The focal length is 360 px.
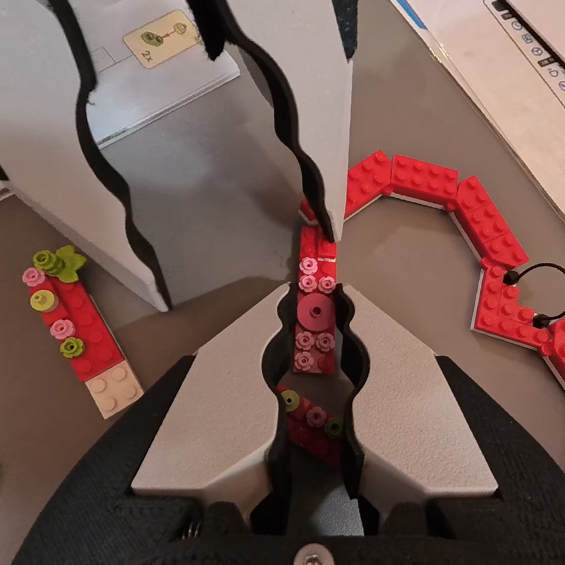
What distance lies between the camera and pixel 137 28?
19.9 centimetres

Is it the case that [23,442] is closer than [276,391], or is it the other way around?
[276,391]

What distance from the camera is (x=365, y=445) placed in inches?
2.65

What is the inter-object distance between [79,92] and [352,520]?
0.509ft

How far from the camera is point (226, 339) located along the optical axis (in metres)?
0.103

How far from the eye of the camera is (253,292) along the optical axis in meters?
0.156

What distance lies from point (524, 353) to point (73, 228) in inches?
7.00

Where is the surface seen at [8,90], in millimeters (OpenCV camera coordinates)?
(-58, -40, 88)

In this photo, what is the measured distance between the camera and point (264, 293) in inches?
6.16

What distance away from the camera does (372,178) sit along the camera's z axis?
16.4cm

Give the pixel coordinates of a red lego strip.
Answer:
(315, 310)

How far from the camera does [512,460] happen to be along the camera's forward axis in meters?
0.061

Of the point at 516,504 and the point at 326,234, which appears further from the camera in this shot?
the point at 326,234

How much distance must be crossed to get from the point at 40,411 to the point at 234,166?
0.423 ft

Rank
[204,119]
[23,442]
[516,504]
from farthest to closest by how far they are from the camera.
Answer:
1. [204,119]
2. [23,442]
3. [516,504]

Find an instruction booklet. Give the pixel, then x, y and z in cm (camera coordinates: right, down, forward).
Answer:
[150, 46], at (-6.3, -11.4, 19.7)

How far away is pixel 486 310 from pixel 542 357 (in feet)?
0.105

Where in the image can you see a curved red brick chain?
(490, 225)

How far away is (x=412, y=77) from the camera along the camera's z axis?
7.89 inches

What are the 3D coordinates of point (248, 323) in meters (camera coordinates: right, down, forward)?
(-0.010, 0.013, 0.110)
